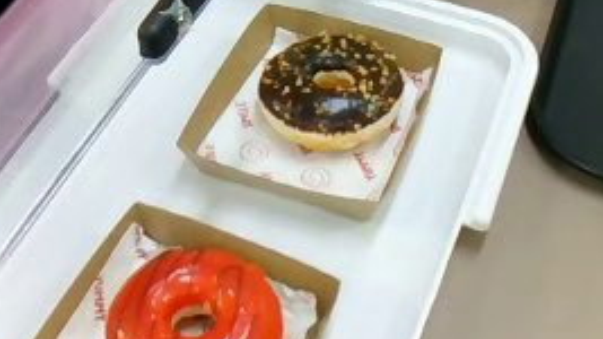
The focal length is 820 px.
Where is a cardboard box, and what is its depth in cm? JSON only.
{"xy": [416, 55], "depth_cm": 55.6}
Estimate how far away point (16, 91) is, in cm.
31.2
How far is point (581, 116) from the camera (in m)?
0.540
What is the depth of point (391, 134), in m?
0.526
